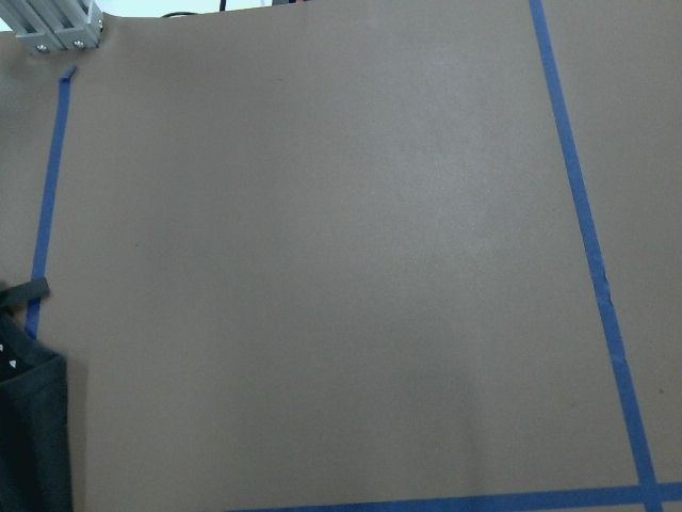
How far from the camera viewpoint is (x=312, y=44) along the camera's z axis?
0.42 metres

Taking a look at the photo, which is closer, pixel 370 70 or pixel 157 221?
pixel 157 221

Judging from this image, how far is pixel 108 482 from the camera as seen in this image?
312mm

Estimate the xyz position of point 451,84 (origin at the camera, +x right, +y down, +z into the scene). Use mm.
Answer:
(87, -135, 392)

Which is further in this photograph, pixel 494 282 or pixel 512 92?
pixel 512 92

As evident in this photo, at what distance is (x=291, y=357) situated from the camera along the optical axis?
330 millimetres

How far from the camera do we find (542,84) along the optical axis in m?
0.38

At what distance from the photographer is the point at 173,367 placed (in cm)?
33.4

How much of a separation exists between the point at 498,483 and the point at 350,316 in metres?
0.14

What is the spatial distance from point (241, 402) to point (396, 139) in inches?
8.75

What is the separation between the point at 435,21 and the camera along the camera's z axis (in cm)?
41.3

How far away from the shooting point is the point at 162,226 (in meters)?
0.37

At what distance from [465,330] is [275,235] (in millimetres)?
150

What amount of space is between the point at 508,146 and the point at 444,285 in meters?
0.12

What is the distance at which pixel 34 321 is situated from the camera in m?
0.35

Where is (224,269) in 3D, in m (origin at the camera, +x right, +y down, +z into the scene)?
(-0.085, 0.011, 0.356)

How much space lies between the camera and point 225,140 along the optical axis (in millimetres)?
392

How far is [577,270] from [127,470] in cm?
32.3

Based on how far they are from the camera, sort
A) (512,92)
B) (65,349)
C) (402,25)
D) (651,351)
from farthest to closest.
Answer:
(402,25) → (512,92) → (65,349) → (651,351)

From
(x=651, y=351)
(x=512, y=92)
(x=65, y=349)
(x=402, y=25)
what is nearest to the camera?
(x=651, y=351)

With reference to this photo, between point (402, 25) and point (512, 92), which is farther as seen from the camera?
point (402, 25)

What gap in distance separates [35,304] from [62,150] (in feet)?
0.42

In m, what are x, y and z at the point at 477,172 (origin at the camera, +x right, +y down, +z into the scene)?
(0.100, -0.061, 0.364)
